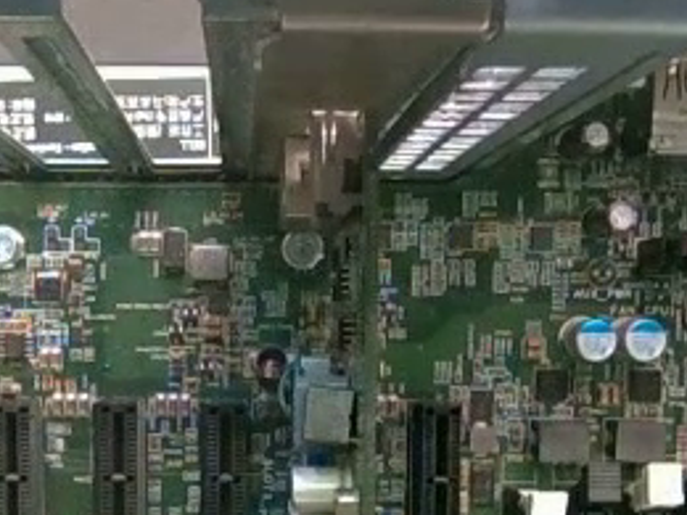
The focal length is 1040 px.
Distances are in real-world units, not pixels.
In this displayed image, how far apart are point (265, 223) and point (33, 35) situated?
10.4 centimetres

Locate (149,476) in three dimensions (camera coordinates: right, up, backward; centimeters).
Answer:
(-3.8, -4.3, -20.0)

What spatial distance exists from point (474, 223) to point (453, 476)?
50 millimetres

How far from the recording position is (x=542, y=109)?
14.0 centimetres

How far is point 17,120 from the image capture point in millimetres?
155

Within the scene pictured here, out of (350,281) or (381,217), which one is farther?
(381,217)

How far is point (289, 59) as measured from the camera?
0.363ft

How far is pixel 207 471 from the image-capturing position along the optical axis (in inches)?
7.79

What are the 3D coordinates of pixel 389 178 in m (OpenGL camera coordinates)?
(0.009, 0.015, -0.207)

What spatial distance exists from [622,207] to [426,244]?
0.037 metres

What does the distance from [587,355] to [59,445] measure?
104mm

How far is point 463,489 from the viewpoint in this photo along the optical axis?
0.206m

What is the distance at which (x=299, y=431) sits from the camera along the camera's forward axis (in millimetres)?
155

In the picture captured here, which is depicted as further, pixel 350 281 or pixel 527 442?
pixel 527 442

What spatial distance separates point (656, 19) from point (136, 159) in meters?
0.109

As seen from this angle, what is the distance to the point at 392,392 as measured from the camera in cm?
20.6

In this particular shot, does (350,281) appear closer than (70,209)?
Yes

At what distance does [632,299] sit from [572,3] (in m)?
0.121

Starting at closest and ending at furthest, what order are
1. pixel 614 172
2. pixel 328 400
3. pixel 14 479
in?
pixel 328 400 → pixel 14 479 → pixel 614 172

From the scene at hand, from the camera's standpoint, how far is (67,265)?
0.201 meters

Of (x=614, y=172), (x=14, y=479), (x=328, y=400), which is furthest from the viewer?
(x=614, y=172)

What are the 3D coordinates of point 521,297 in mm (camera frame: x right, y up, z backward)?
(35, -8, -210)

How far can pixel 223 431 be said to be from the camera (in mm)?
199
